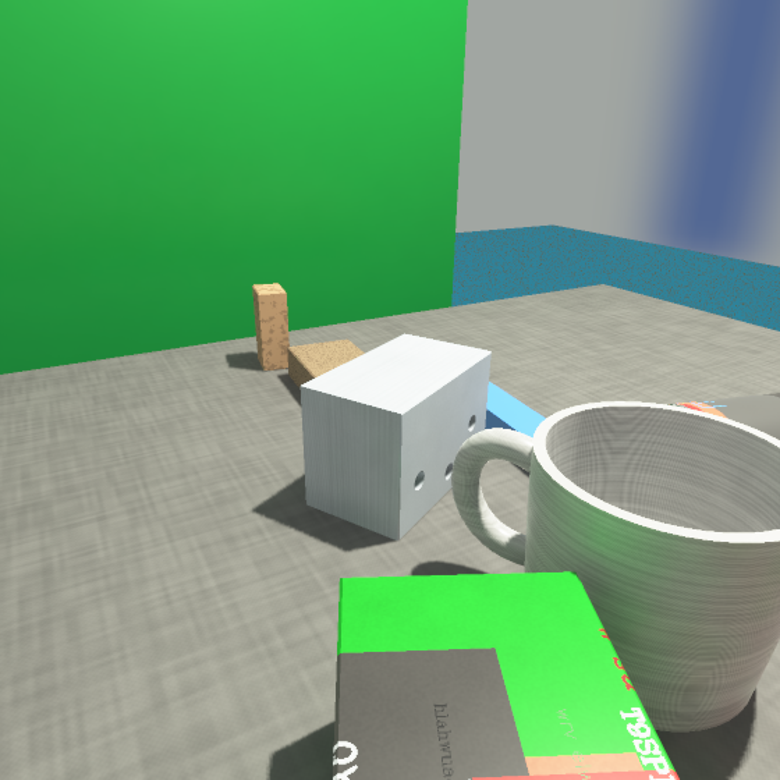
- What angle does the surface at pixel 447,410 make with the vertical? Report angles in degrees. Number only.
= 0
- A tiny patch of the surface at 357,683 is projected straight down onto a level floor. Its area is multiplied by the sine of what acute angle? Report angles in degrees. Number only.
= 90
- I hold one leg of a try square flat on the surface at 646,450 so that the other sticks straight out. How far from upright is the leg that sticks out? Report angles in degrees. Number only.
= 88
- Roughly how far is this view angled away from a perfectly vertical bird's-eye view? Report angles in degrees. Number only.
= 67
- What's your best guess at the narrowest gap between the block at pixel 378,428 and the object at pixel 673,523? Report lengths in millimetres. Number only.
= 20
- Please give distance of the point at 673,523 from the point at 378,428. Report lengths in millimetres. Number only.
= 106
